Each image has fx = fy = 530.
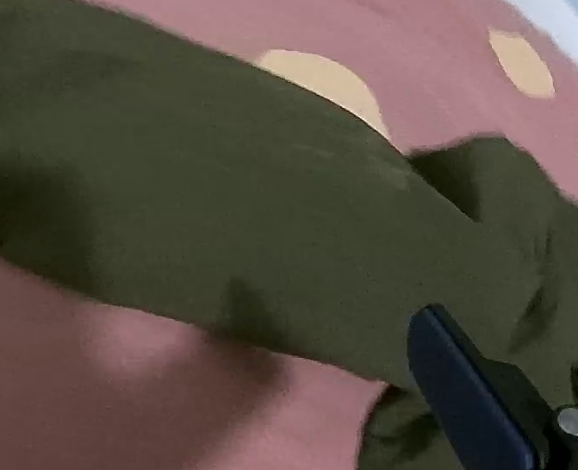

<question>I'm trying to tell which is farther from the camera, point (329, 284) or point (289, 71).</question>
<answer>Point (289, 71)</answer>
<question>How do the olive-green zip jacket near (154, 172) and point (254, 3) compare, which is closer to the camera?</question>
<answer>The olive-green zip jacket near (154, 172)</answer>
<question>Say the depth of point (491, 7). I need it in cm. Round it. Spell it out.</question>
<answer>Fifty-seven centimetres</answer>
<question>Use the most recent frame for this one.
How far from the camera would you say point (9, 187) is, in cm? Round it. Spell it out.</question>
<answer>Eighteen centimetres</answer>
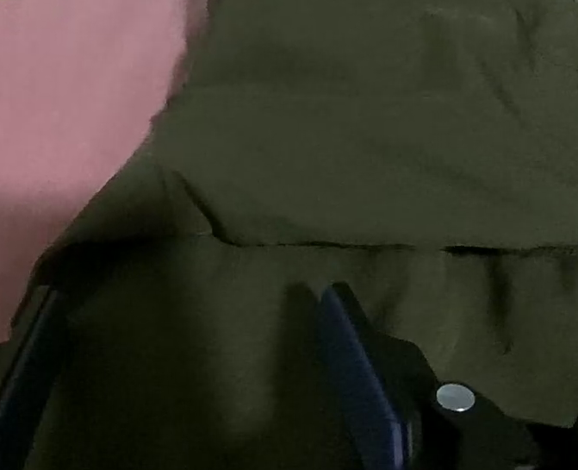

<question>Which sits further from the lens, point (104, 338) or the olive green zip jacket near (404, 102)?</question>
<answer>The olive green zip jacket near (404, 102)</answer>
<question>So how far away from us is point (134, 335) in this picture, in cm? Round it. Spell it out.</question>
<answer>Twelve centimetres</answer>
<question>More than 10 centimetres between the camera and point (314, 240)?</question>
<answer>Yes</answer>
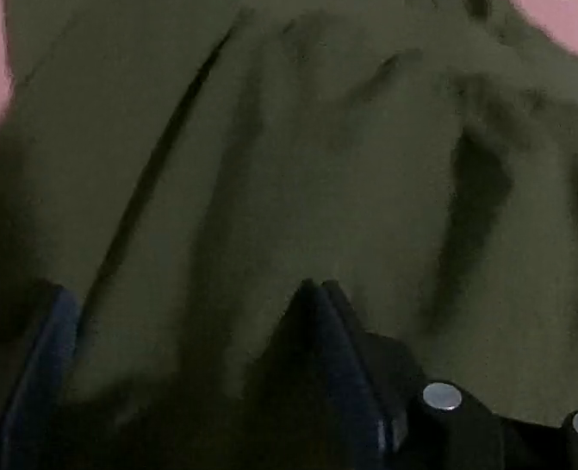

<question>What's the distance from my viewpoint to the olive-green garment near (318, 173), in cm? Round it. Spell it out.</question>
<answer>Fifteen centimetres</answer>
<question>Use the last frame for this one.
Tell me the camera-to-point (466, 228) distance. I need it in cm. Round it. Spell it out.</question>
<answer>Seventeen centimetres</answer>
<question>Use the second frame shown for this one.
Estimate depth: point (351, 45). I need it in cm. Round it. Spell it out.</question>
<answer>Sixteen centimetres</answer>
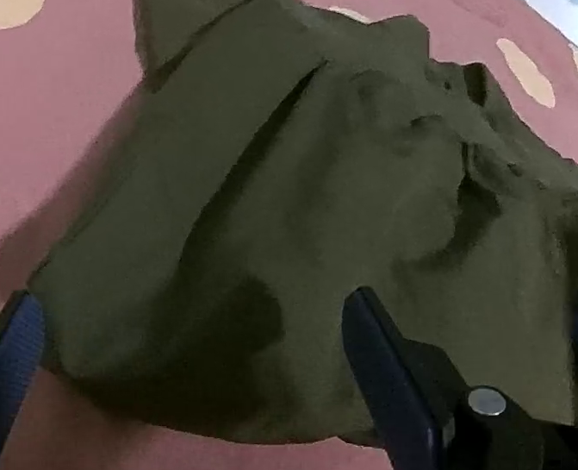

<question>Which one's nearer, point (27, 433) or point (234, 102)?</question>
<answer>Point (27, 433)</answer>
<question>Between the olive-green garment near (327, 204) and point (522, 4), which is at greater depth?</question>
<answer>Point (522, 4)</answer>
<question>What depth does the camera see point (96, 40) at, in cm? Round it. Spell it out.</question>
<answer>Twenty-one centimetres</answer>
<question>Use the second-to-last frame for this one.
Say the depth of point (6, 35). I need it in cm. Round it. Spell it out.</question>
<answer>Sixteen centimetres</answer>
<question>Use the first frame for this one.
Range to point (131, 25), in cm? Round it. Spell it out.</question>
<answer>Twenty-six centimetres</answer>
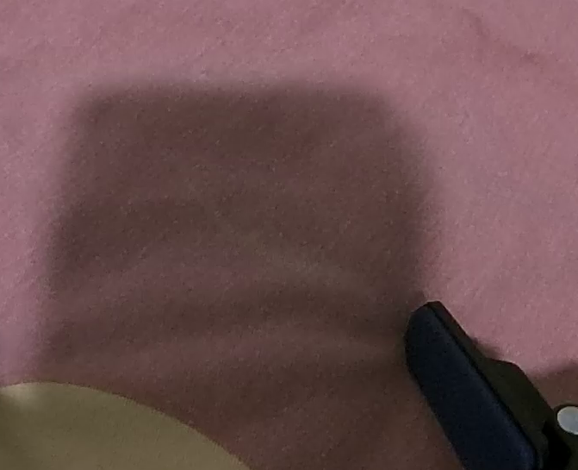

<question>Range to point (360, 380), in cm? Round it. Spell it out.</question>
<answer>Nine centimetres</answer>
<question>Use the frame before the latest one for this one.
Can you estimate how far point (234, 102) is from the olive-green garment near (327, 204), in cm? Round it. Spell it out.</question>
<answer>Five centimetres</answer>
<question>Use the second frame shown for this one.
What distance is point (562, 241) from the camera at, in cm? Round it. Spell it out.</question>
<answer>Fifteen centimetres</answer>
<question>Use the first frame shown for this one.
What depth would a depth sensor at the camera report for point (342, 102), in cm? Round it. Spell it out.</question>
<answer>Thirty-three centimetres</answer>
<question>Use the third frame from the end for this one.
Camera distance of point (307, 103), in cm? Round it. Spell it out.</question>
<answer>Seventeen centimetres</answer>
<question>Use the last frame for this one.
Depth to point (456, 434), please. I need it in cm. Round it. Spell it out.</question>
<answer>Eight centimetres</answer>
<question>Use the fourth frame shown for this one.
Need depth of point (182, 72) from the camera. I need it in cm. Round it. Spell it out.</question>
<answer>Nineteen centimetres</answer>
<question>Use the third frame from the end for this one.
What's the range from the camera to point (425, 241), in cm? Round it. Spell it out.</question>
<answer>Sixteen centimetres</answer>
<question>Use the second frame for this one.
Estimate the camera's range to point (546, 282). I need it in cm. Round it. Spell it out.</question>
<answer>Fifteen centimetres</answer>
